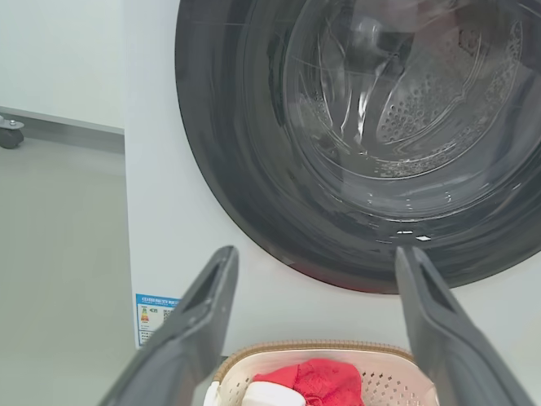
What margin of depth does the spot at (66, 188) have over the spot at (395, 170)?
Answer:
about 0.597 metres
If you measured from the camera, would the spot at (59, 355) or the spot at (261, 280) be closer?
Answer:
the spot at (261, 280)
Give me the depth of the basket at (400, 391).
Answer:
about 0.521 metres
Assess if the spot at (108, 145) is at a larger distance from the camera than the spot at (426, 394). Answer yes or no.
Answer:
yes
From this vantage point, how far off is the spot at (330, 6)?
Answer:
about 0.389 metres
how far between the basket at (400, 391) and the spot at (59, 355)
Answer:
about 0.542 metres
